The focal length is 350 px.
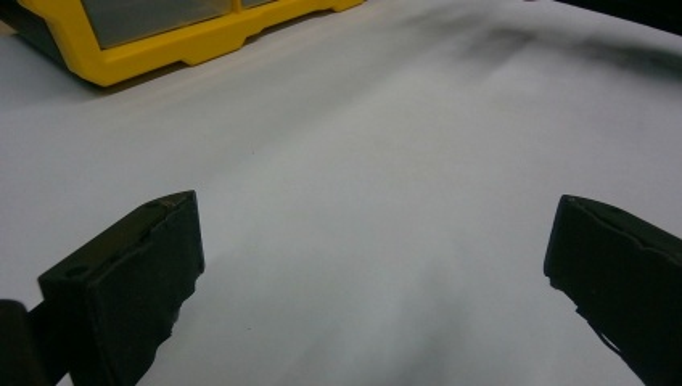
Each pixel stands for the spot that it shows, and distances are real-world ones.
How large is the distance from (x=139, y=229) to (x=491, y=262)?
156 mm

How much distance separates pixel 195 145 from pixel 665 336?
21.8 cm

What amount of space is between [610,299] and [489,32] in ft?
1.295

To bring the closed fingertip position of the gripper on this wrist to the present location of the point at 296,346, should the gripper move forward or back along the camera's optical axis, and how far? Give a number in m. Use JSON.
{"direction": "forward", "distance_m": 0.023}

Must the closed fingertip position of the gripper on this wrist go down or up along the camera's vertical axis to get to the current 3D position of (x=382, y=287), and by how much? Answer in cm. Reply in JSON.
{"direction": "down", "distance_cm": 3.5}

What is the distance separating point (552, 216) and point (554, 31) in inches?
12.79

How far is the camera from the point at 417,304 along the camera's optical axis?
0.503ft

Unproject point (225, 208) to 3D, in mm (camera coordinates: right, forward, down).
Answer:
(-60, 181, 8)

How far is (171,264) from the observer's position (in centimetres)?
7.7

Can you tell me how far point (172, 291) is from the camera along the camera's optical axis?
0.078 m

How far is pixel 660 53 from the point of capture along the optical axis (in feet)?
1.290

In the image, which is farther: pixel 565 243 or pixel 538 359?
pixel 538 359

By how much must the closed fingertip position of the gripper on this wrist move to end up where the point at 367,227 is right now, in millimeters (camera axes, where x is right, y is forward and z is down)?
(4, 68, 10)

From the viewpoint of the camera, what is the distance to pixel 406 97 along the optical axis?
0.275m

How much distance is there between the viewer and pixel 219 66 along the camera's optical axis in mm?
281

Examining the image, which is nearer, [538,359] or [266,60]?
[538,359]

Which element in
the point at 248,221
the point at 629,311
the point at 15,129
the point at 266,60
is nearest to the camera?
the point at 629,311

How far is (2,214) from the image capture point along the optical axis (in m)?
0.165

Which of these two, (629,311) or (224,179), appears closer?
(629,311)

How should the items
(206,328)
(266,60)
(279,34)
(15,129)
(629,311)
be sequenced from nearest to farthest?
1. (629,311)
2. (206,328)
3. (15,129)
4. (266,60)
5. (279,34)

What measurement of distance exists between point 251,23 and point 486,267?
0.272 metres

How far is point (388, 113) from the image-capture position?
25.7 cm

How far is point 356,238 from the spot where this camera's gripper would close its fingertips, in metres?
0.063

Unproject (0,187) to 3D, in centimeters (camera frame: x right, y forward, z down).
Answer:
(-17.3, 17.7, -0.3)

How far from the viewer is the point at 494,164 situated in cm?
22.7

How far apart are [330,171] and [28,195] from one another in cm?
15.6

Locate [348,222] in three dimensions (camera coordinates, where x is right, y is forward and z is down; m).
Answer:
(0.004, 0.182, 0.015)
